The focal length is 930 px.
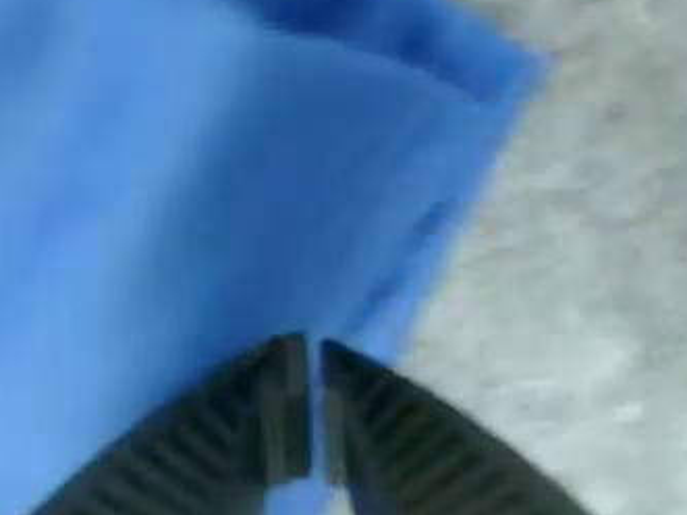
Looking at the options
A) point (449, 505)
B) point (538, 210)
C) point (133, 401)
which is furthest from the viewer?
point (538, 210)

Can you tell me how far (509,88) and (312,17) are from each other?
0.031 m

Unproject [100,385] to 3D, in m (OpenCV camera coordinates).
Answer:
(-0.030, 0.016, 0.119)

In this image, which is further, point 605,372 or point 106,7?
point 605,372

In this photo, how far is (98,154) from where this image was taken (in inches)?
4.29

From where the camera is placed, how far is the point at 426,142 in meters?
0.122

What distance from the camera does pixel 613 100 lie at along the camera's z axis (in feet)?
0.447

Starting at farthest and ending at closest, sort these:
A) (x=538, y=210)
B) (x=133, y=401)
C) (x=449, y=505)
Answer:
(x=538, y=210), (x=133, y=401), (x=449, y=505)

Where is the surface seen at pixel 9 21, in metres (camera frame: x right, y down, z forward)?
(-0.039, -0.027, 0.108)

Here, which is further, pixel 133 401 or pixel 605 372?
pixel 605 372

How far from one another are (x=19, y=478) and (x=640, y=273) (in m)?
0.095

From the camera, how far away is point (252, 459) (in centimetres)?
11.0

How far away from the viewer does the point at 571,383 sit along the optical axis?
152mm

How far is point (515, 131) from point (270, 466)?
0.060 meters

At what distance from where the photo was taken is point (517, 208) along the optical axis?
143 millimetres

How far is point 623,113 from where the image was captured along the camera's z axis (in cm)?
13.7

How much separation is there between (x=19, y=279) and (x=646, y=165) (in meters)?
0.090

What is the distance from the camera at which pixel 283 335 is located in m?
0.124

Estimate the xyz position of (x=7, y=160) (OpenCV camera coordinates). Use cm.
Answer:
(-4.0, -1.2, 11.3)

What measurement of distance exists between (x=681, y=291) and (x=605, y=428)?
0.086ft

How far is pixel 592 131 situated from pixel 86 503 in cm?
8.7

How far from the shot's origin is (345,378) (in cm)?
12.2

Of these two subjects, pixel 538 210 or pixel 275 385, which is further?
pixel 538 210
